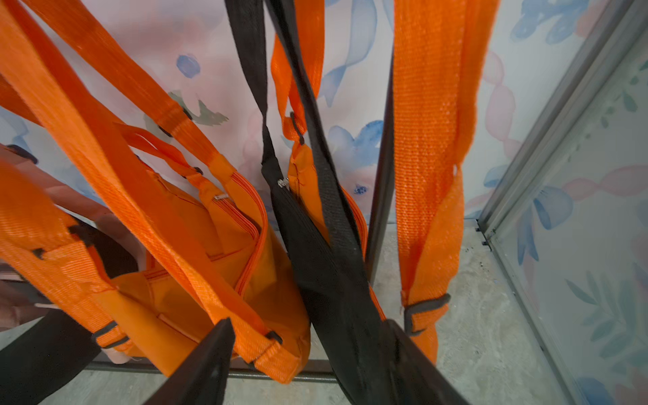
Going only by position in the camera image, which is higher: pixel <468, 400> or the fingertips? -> In the camera image, the fingertips appear higher than pixel <468, 400>.
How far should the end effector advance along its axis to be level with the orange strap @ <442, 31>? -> 20mm ahead.
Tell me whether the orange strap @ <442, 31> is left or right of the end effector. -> My answer: right.
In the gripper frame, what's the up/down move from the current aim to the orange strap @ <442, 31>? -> Shift 100mm up to line up.
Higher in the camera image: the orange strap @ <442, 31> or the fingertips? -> The orange strap @ <442, 31> is higher in the camera image.
